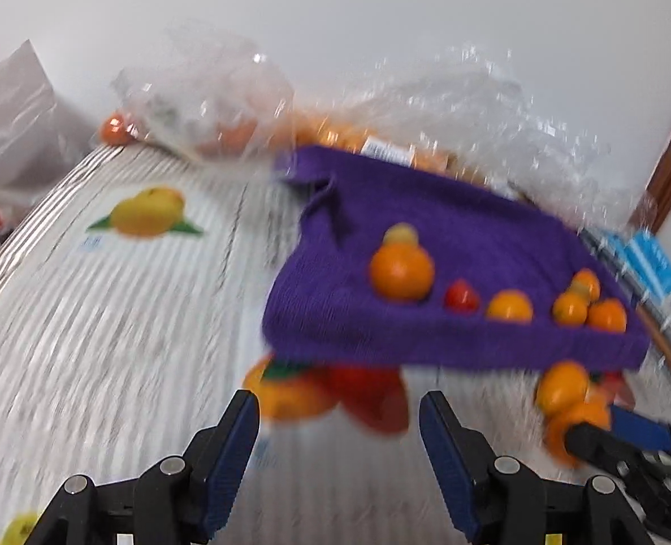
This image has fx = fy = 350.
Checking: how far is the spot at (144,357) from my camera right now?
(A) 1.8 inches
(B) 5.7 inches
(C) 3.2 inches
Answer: (B)
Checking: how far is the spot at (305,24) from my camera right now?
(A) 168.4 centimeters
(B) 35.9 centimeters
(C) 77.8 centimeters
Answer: (B)
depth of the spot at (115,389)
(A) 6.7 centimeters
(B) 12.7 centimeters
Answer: (B)
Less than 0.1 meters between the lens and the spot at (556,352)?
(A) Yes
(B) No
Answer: (B)
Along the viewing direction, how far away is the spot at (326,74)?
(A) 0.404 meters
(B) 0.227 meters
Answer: (A)
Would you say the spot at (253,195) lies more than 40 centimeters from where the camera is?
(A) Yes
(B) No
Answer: (B)
